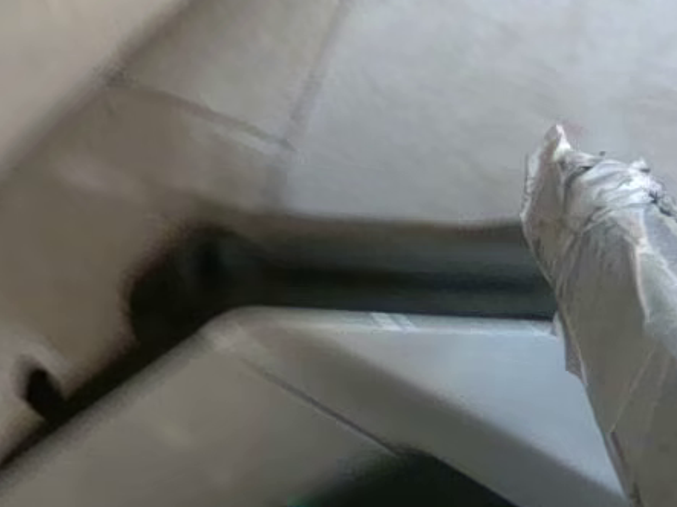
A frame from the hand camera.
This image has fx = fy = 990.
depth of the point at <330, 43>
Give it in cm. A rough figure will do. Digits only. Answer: 63
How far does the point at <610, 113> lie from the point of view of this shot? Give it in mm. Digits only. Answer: 638
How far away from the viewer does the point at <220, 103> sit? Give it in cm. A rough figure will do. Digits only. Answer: 66
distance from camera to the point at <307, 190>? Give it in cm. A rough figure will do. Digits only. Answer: 68
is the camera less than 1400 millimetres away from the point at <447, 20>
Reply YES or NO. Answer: YES
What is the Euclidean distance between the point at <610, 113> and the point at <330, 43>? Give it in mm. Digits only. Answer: 170
